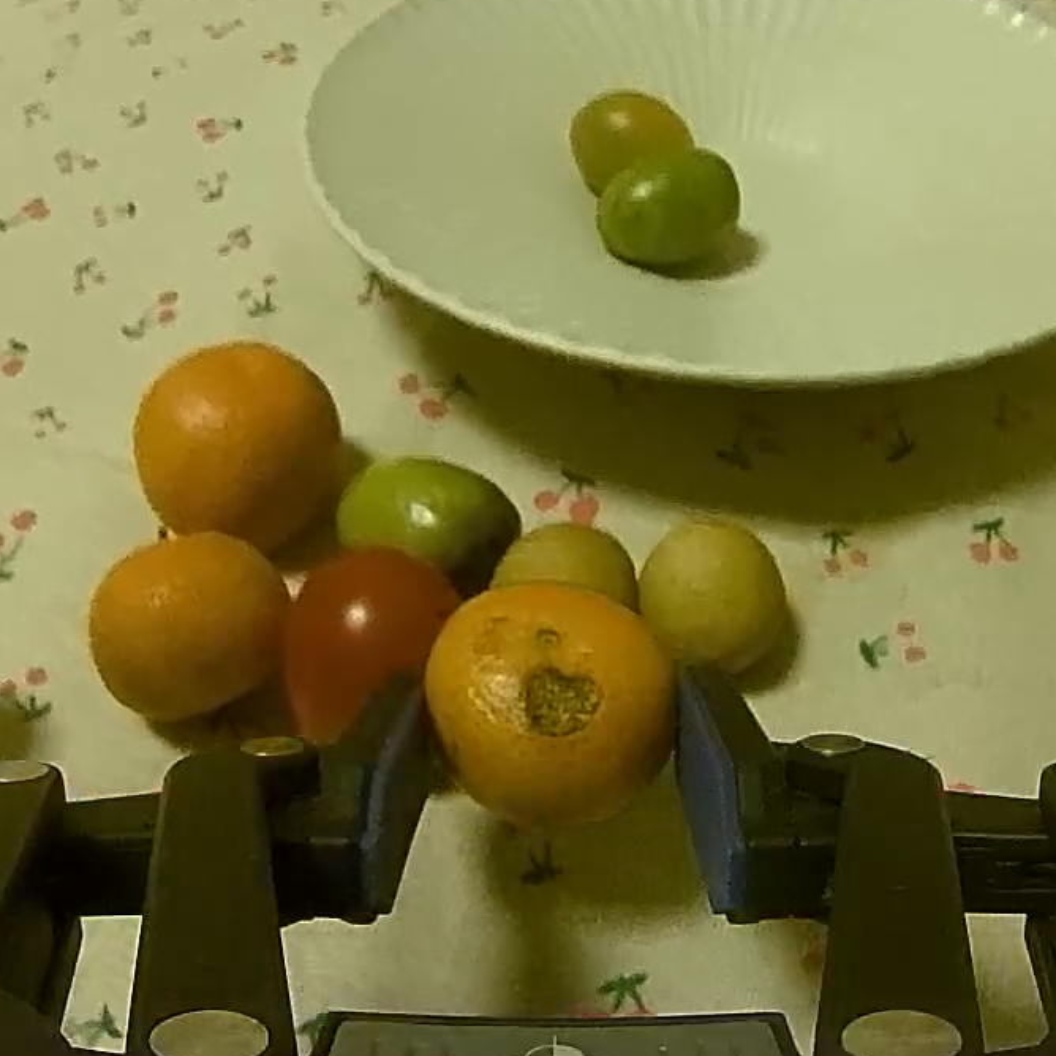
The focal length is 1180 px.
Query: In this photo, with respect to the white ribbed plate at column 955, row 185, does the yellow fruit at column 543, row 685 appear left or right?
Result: left
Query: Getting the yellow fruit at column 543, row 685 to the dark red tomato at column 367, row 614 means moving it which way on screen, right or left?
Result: left
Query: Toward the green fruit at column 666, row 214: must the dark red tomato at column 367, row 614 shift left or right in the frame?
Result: right
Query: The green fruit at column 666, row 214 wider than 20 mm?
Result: yes
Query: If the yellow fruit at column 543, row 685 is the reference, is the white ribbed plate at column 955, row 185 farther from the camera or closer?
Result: farther
